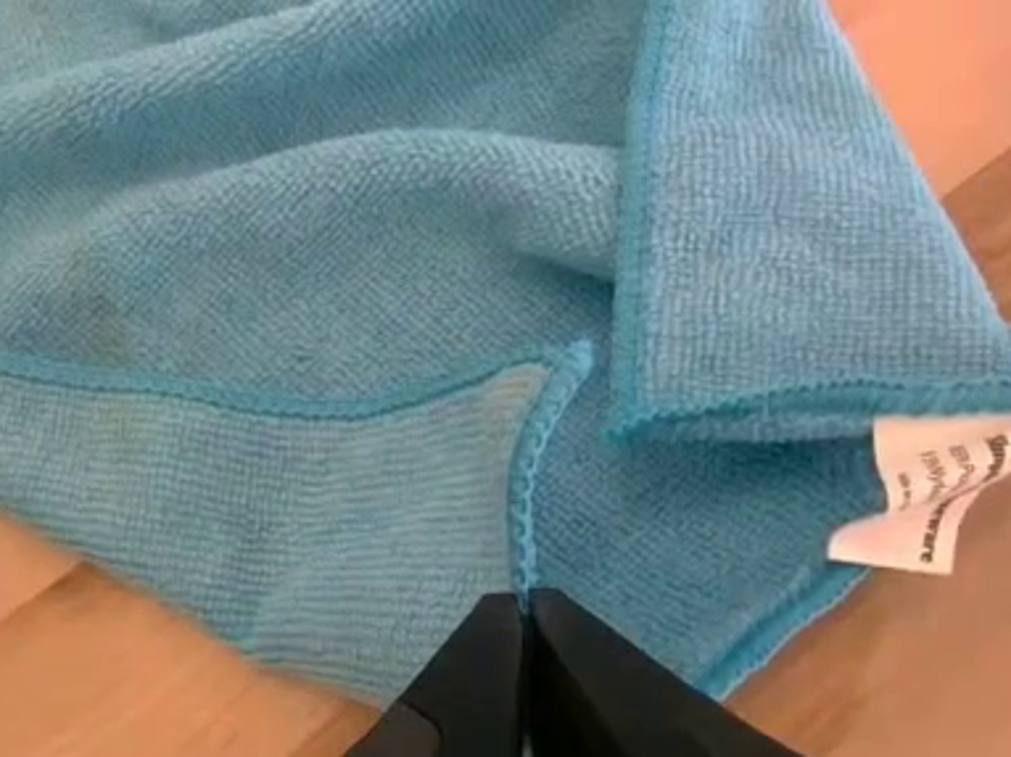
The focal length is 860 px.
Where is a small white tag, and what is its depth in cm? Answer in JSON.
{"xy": [943, 454], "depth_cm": 14.9}
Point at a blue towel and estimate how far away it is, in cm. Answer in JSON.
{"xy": [405, 304], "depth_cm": 17.9}
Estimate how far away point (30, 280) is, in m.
0.183
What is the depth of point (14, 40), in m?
0.209
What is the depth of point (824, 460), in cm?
15.9
